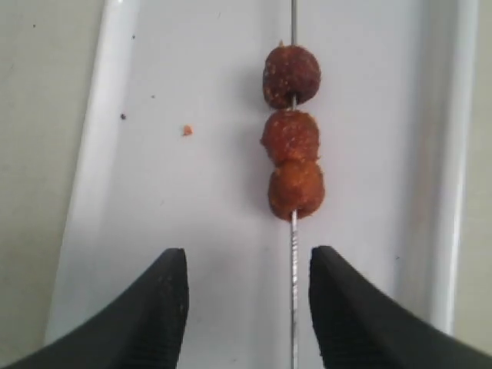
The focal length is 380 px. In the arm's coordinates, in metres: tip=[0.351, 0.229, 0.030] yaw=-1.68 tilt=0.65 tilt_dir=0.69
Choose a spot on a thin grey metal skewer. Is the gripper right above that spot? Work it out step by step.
Thin grey metal skewer: pixel (294, 334)
Where the gripper would land: (292, 259)
Error right in the picture ≈ 0.001 m
Error up in the picture ≈ -0.029 m
Picture right, in the arm's axes = (cos(yaw), sin(yaw)) = (cos(-1.68), sin(-1.68)) = (-0.109, -0.994)
Picture up, in the arm's axes = (-sin(yaw), cos(yaw)) = (0.994, -0.109)
Move = error right * picture right + error up * picture up = 0.001 * (-0.109, -0.994) + (-0.029) * (0.994, -0.109) = (-0.029, 0.002) m
Target = tip + move = (0.351, 0.229) + (-0.029, 0.002) = (0.322, 0.231) m
Length of the move = sqrt((-0.029)^2 + 0.002^2) = 0.029 m
Lined up (within 0.02 m)? 0.029 >= 0.02, so no
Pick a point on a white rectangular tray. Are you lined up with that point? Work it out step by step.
White rectangular tray: pixel (154, 190)
Where the gripper would land: (292, 259)
Error right in the picture ≈ -0.081 m
Error up in the picture ≈ 0.028 m
Picture right, in the arm's axes = (cos(yaw), sin(yaw)) = (cos(-1.68), sin(-1.68)) = (-0.109, -0.994)
Picture up, in the arm's axes = (-sin(yaw), cos(yaw)) = (0.994, -0.109)
Move = error right * picture right + error up * picture up = -0.081 * (-0.109, -0.994) + 0.028 * (0.994, -0.109) = (0.037, 0.077) m
Target = tip + move = (0.351, 0.229) + (0.037, 0.077) = (0.388, 0.306) m
Length of the move = sqrt(0.037^2 + 0.077^2) = 0.085 m
Lined up (within 0.02 m)? 0.085 >= 0.02, so no
